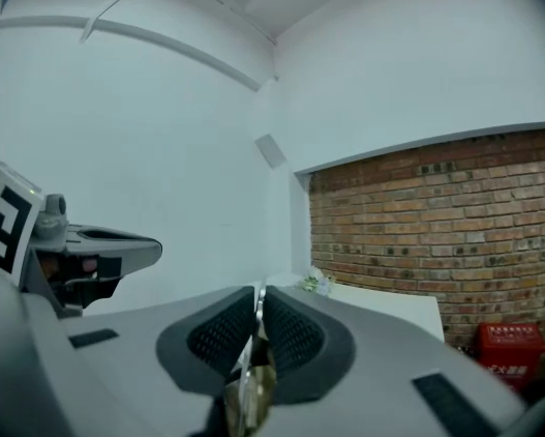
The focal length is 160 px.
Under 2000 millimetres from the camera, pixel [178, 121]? Yep.
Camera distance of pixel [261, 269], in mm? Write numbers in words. Nine hundred eighty-four millimetres.
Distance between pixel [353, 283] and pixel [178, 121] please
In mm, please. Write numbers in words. One thousand three hundred fifty-six millimetres.
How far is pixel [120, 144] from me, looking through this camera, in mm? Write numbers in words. Four hundred forty-two millimetres.
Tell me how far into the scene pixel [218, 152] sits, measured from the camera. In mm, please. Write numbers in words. Eight hundred five millimetres.
